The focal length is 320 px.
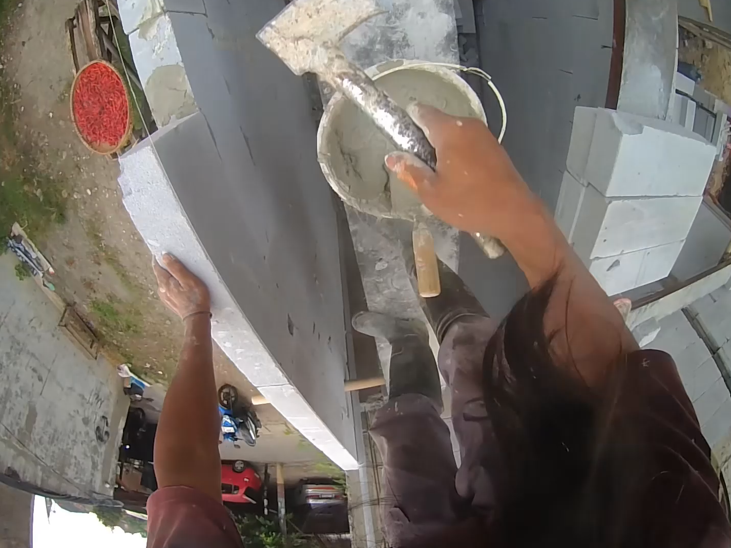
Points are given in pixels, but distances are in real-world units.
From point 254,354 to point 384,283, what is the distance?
0.474m

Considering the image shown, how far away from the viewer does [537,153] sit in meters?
1.886

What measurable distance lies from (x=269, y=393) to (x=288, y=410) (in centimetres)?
10.9

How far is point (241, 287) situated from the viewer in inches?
21.99

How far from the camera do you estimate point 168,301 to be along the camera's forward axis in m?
0.459

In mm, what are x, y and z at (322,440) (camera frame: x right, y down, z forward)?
(-157, 617, 1049)

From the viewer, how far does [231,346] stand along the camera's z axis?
608 mm

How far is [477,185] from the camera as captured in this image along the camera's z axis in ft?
0.689

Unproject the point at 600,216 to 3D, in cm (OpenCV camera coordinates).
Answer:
(61.3, -14.9, 64.6)

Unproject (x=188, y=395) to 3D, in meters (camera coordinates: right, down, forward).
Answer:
(-0.233, 0.160, 0.346)

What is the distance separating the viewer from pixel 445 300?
59.0cm

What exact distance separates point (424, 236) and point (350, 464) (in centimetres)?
127.8

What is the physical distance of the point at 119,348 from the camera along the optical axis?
14.487 ft

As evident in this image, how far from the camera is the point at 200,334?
450mm

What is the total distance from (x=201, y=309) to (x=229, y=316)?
0.079 m

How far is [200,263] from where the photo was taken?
46.2cm
